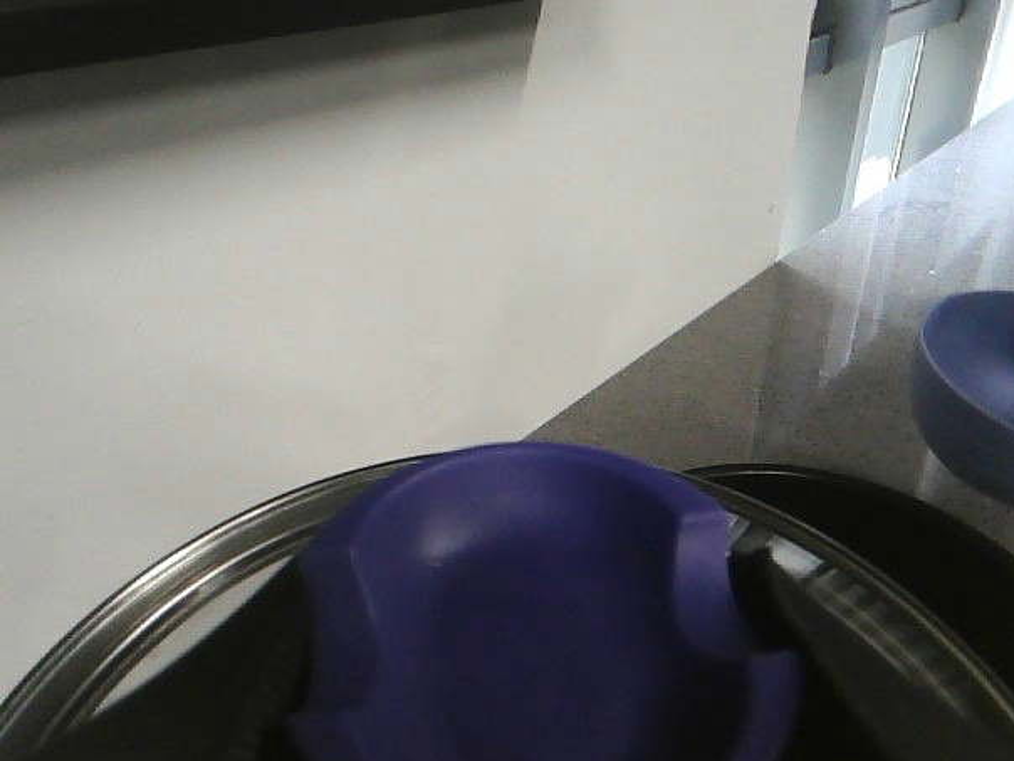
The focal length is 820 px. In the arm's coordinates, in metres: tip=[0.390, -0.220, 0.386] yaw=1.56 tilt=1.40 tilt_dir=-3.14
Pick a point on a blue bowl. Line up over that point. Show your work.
Blue bowl: at (531, 637)
Going straight down, the gripper lands at: (535, 604)
Error right in the picture ≈ 0.000 m
Error up in the picture ≈ -0.013 m
Picture right, in the arm's axes = (cos(yaw), sin(yaw)) = (cos(1.56), sin(1.56)) = (0.011, 1.000)
Picture up, in the arm's axes = (-sin(yaw), cos(yaw)) = (-1.000, 0.011)
Move = error right * picture right + error up * picture up = 0.000 * (0.011, 1.000) + (-0.013) * (-1.000, 0.011) = (0.013, 0.000) m
Goal = tip + move = (0.390, -0.220) + (0.013, 0.000) = (0.403, -0.220) m
Distance to move = sqrt(0.013^2 + 0.000^2) = 0.013 m
Already lined up (within 0.02 m)? 0.013 < 0.02, so yes
